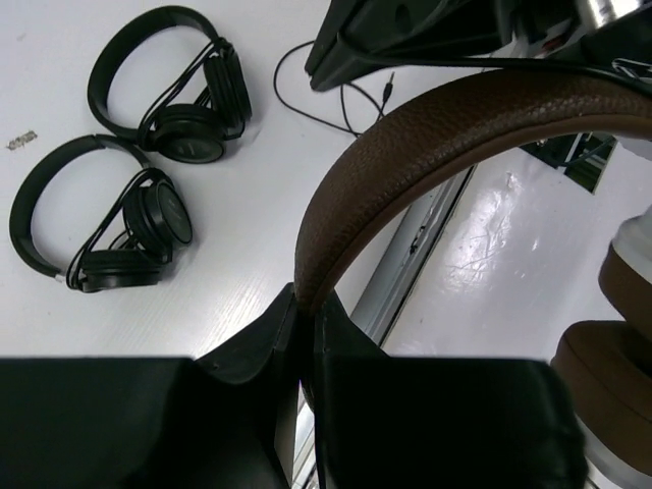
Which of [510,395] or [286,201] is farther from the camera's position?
[286,201]

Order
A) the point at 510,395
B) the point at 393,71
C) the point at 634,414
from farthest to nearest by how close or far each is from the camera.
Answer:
the point at 393,71 > the point at 634,414 > the point at 510,395

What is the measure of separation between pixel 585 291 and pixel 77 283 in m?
0.504

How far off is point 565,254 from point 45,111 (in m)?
0.572

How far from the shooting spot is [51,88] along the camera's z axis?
1.368ft

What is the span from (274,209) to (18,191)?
0.800 ft

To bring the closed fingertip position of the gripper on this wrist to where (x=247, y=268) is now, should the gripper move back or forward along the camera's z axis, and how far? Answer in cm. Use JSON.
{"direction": "forward", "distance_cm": 25.9}

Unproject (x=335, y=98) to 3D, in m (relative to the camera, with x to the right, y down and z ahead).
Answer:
(0.011, -0.164, 0.436)

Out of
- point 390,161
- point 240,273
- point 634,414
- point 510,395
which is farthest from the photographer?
point 240,273

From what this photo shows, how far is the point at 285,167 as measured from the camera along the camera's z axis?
42.3 centimetres

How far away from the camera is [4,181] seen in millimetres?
402

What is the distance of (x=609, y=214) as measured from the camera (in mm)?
437

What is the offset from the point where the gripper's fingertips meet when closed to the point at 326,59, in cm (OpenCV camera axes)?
(0.6, -9.0, 0.6)

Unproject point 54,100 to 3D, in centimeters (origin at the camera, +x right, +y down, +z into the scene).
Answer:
(-28.5, -15.5, 41.6)

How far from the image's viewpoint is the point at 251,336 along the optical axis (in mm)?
93

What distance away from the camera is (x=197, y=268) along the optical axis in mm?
405

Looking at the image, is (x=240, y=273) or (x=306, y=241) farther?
(x=240, y=273)

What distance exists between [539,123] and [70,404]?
0.098 m

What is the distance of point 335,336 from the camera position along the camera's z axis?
92 millimetres

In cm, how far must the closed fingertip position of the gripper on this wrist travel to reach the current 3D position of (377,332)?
27.6

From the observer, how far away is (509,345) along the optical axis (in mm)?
413

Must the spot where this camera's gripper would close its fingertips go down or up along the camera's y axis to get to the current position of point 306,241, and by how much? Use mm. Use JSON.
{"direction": "up", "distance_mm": 18}

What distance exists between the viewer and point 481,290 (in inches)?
16.42

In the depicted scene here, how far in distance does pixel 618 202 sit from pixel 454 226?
0.192 meters

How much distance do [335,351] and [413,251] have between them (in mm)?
353

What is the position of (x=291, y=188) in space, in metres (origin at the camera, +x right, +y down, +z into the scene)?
(-0.036, -0.062, 0.421)

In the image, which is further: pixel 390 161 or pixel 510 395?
pixel 390 161
